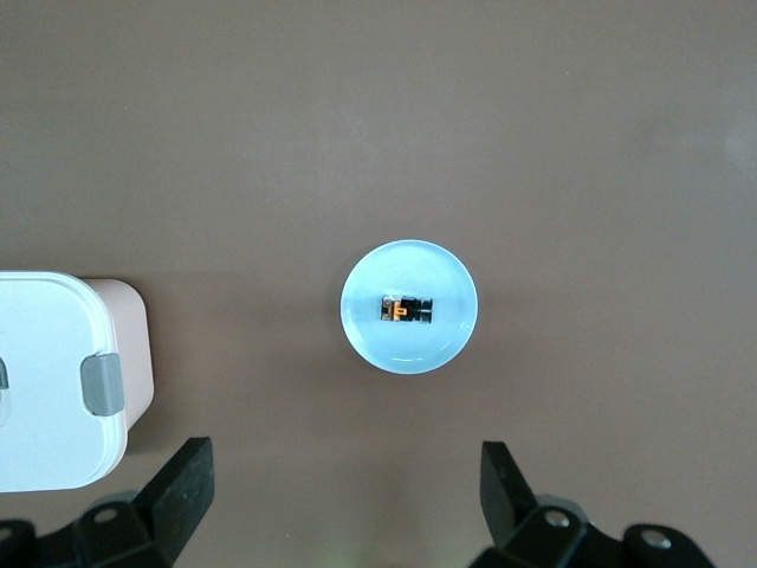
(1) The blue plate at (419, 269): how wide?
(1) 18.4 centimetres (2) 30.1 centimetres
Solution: (1) 18.4 centimetres
